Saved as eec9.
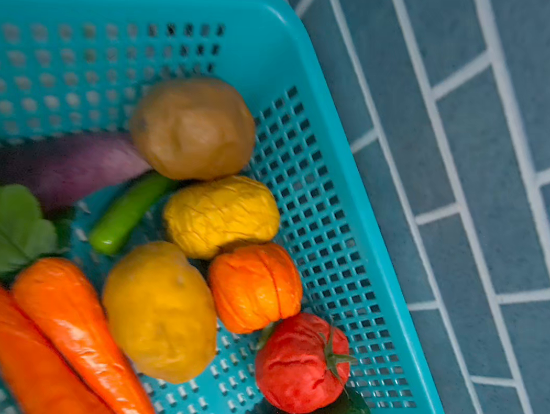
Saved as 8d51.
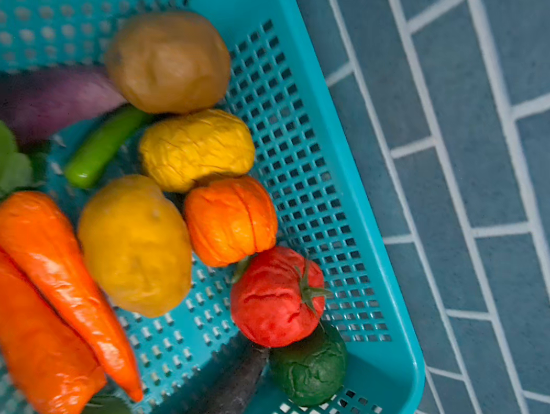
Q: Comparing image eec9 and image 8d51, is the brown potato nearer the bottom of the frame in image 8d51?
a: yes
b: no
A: b
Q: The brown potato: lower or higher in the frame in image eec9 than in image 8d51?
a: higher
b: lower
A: b
